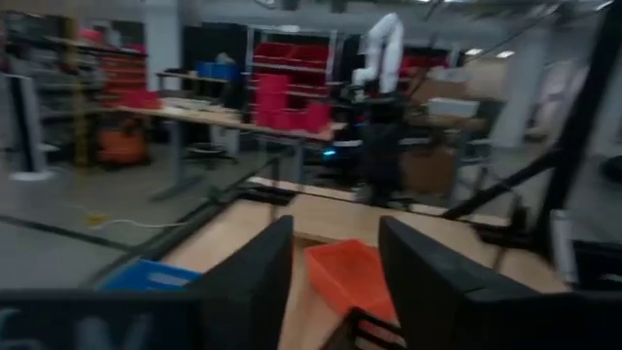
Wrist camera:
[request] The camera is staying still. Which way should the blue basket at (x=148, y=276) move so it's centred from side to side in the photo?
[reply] Right
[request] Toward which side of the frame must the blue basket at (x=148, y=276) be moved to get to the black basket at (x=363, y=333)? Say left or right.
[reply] Right
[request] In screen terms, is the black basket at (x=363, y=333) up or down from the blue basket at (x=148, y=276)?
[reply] Down
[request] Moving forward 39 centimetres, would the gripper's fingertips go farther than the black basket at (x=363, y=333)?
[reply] Yes
